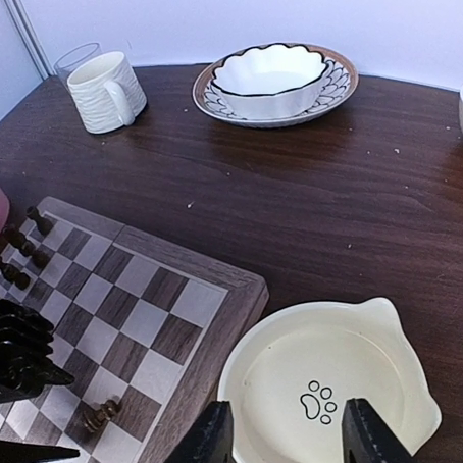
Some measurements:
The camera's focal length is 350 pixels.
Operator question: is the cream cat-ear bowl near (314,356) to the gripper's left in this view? no
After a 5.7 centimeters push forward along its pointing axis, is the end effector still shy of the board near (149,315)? yes
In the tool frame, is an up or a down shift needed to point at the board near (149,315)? down
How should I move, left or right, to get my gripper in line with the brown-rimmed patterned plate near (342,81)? right
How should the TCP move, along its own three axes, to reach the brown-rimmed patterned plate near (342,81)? 6.8 centimeters right, 9.8 centimeters up, 35.8 centimeters forward
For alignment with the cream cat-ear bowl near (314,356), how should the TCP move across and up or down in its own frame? 2.0 centimeters right, 8.2 centimeters down
